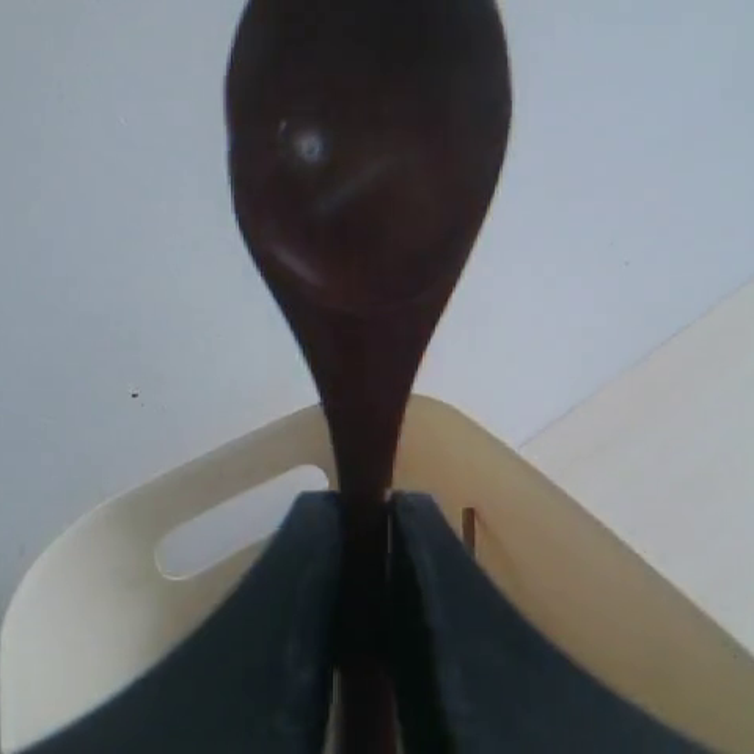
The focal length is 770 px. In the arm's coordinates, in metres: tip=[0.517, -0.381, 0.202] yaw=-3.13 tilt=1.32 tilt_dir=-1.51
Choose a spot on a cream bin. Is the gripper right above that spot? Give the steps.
Cream bin: pixel (603, 597)
Where the gripper would land: (375, 547)
Offset right in the picture ≈ 0.051 m
Offset up in the picture ≈ 0.074 m (measured in the arm's xy plane; from this camera angle, the point appears below the landing spot)
Picture right, in the arm's axes = (cos(yaw), sin(yaw)) = (cos(-3.13), sin(-3.13)) = (-1.000, -0.012)
Picture up, in the arm's axes = (-sin(yaw), cos(yaw)) = (0.012, -1.000)
Move = offset right × picture right + offset up × picture up = 0.051 × (-1.000, -0.012) + 0.074 × (0.012, -1.000) = (-0.050, -0.075) m
Goal = tip + move = (0.517, -0.381) + (-0.050, -0.075) = (0.467, -0.456) m
Distance to move = √((-0.050)² + (-0.075)²) = 0.090 m
Lined up (within 0.02 m)? 0.090 ≥ 0.02, so no
